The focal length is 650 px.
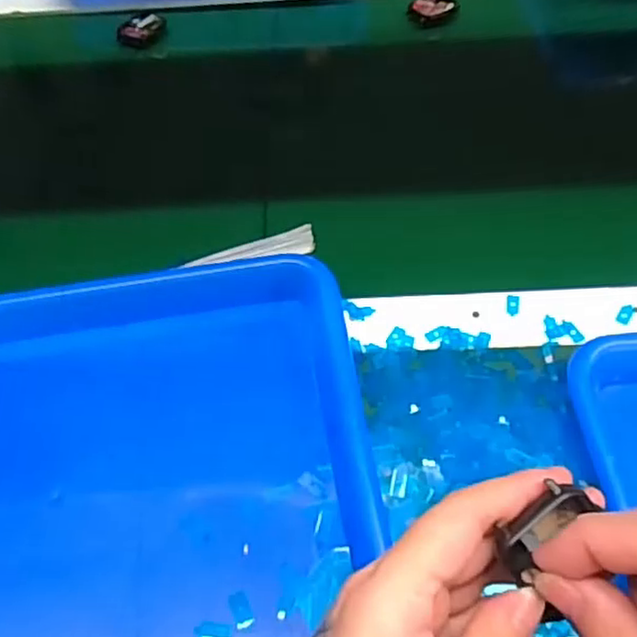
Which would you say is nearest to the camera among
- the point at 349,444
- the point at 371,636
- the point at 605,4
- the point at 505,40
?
the point at 371,636

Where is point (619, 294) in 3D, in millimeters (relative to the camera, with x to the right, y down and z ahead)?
(194, -16, 419)

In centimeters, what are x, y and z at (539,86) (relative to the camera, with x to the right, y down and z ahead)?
(33.5, -35.2, 97.2)

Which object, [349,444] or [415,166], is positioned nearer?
[349,444]

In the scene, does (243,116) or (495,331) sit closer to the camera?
(495,331)

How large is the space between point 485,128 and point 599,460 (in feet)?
2.636

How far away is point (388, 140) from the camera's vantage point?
3.507ft

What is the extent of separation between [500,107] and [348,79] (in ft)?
0.802

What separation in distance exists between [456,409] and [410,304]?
0.253 feet

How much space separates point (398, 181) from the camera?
3.561 feet

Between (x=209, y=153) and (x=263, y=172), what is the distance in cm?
9.9

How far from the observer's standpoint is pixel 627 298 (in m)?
0.413

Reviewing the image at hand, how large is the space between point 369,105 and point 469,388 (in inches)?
30.59

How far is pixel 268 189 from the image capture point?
3.549ft

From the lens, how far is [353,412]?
34.7 centimetres

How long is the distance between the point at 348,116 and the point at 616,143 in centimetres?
41.2

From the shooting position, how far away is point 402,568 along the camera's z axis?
0.209m

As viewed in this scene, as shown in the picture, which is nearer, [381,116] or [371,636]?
[371,636]

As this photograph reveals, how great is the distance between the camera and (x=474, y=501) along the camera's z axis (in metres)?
0.224

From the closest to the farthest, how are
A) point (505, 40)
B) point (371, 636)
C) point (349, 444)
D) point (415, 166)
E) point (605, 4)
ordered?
1. point (371, 636)
2. point (349, 444)
3. point (605, 4)
4. point (505, 40)
5. point (415, 166)

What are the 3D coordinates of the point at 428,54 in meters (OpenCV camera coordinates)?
(0.176, -0.419, 1.012)

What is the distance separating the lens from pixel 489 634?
217 mm

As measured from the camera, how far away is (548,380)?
0.381m
